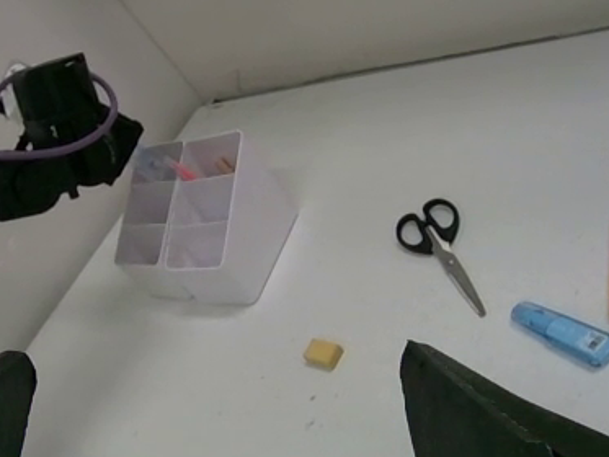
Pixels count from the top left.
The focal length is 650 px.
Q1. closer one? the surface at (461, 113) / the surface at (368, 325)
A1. The surface at (368, 325) is in front.

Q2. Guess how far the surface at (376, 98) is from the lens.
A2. Its depth is about 88.8 cm.

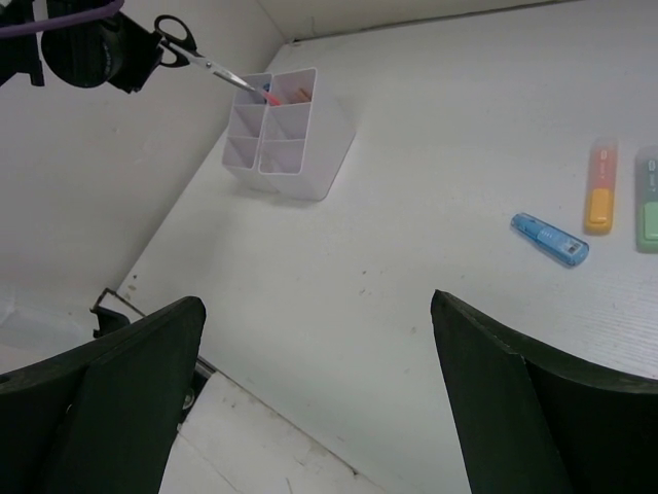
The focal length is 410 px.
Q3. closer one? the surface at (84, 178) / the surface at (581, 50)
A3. The surface at (581, 50) is in front.

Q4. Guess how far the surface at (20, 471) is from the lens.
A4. Its depth is about 6.4 cm.

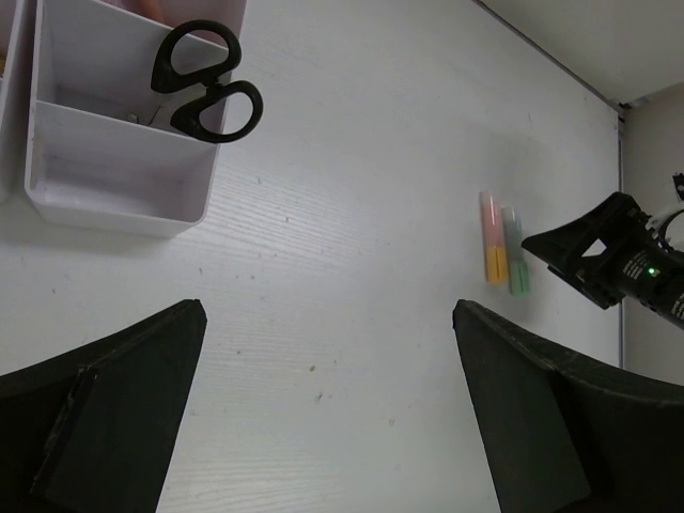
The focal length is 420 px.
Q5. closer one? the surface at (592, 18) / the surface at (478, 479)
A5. The surface at (478, 479) is in front.

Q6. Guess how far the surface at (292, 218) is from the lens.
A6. Its depth is about 38.0 cm.

